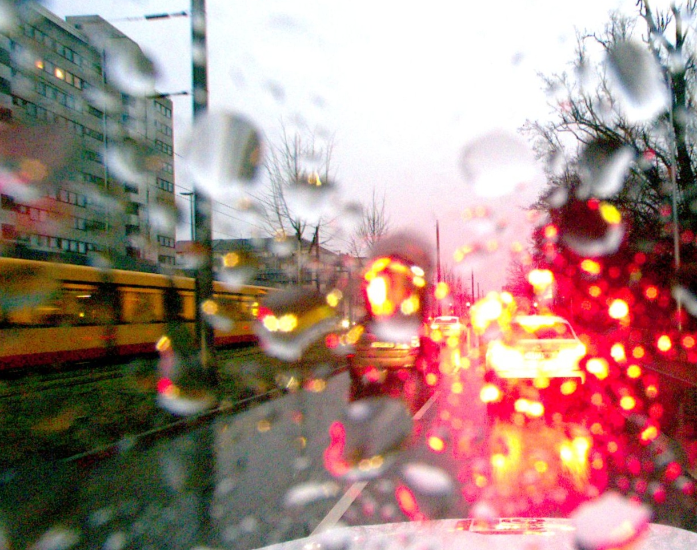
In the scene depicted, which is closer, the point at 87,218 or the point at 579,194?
the point at 579,194

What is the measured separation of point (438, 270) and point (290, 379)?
112 feet

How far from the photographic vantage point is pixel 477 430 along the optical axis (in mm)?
8825

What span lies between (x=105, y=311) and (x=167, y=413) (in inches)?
445

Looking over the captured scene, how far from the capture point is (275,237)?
1691 centimetres

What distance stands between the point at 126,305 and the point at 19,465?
14.2m

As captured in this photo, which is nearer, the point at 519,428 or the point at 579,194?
the point at 519,428

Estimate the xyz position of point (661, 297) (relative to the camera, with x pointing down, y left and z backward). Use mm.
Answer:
(759, -11640, -18474)

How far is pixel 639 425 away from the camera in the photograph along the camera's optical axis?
647 centimetres

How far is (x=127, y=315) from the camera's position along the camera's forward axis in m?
20.2

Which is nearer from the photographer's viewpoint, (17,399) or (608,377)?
(608,377)

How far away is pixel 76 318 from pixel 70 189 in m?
62.0

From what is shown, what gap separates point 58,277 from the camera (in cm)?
1775

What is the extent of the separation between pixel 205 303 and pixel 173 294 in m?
11.5

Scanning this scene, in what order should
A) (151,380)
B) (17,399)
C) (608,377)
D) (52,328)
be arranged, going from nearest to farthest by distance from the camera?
(608,377)
(17,399)
(151,380)
(52,328)

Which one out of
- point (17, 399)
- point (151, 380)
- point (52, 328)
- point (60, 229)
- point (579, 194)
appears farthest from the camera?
point (60, 229)

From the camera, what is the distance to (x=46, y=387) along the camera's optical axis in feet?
45.6

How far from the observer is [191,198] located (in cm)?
1192

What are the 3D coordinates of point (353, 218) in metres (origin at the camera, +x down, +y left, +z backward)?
(-2.54, -0.54, -26.46)

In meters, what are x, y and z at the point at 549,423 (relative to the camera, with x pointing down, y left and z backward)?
(2.40, -3.31, -8.49)

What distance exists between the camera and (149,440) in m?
7.49

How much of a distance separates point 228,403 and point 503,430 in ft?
14.7

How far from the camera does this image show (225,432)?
787 cm
